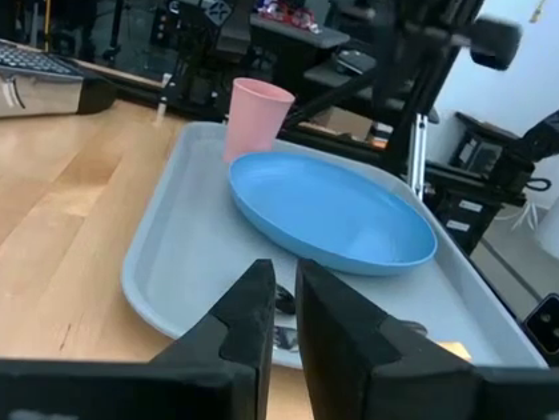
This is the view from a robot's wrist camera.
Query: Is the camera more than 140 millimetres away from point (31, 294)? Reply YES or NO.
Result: YES
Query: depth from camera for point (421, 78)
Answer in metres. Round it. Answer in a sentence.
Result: Point (421, 78) is at a depth of 0.74 metres.
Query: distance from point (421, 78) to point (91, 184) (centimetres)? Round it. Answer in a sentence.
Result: The straight-line distance between point (421, 78) and point (91, 184) is 57 centimetres.
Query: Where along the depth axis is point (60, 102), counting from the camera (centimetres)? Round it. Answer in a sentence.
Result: Point (60, 102) has a depth from the camera of 55 centimetres.
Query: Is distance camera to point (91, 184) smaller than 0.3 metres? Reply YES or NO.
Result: NO
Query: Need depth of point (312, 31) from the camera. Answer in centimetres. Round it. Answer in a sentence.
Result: In this image, the depth of point (312, 31) is roughly 124 centimetres.
